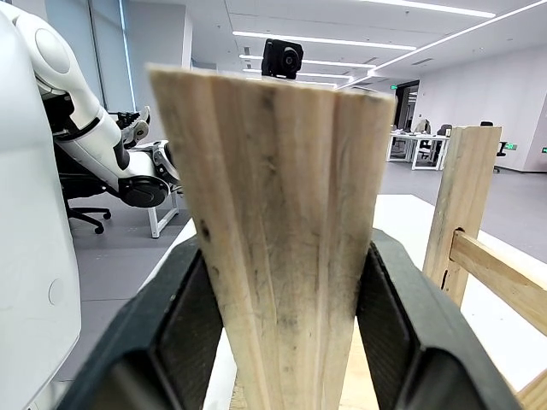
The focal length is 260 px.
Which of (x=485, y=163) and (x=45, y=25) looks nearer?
(x=485, y=163)

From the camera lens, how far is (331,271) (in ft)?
0.23

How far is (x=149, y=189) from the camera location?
0.40 m

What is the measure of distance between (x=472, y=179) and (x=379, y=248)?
0.16 metres

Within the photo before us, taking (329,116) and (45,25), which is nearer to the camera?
(329,116)

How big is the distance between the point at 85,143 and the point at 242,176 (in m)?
0.36

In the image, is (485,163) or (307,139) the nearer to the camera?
(307,139)

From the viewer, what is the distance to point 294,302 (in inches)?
2.94

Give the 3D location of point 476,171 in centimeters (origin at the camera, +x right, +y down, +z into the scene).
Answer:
(13.4, -3.2, 18.2)

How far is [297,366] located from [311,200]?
0.06m

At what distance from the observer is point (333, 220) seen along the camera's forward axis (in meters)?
0.06

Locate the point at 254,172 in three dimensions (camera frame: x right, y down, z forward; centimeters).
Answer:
(-0.7, -1.0, 5.8)

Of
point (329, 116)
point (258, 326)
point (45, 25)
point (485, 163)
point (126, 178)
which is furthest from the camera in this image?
point (126, 178)

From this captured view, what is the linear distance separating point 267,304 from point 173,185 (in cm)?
43.4

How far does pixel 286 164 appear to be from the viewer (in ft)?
0.19

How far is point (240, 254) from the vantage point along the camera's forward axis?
0.217 feet

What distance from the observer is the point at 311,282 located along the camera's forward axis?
7.1 cm

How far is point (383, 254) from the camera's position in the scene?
67 millimetres

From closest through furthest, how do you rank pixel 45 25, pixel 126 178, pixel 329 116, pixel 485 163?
pixel 329 116, pixel 485 163, pixel 45 25, pixel 126 178

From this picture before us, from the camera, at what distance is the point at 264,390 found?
95mm

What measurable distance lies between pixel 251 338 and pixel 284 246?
37 millimetres

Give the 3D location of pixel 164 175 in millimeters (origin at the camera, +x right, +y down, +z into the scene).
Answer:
(-196, -69, 426)

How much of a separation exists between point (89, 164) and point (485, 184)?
1.434 ft
